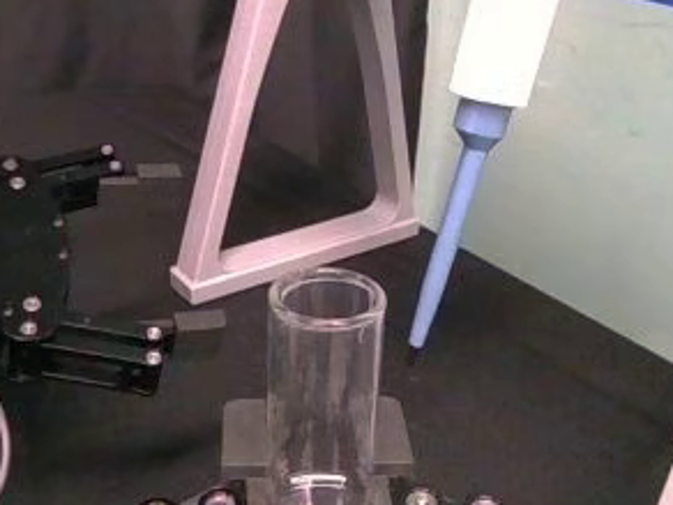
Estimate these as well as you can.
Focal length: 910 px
Q: How much extra distance from the camera does the point at (x=289, y=215) have compared with the point at (x=180, y=418) in meters?
A: About 0.176 meters
Q: The point at (x=397, y=321) is how far from the camera in meters?
A: About 0.509 meters
Q: How far does the camera sit from the point at (x=61, y=264) in meters?
A: About 0.314 meters
Q: Not the pixel distance, the real one: how far is the point at (x=289, y=215) from the point at (x=215, y=74) in meters?
A: About 0.276 meters
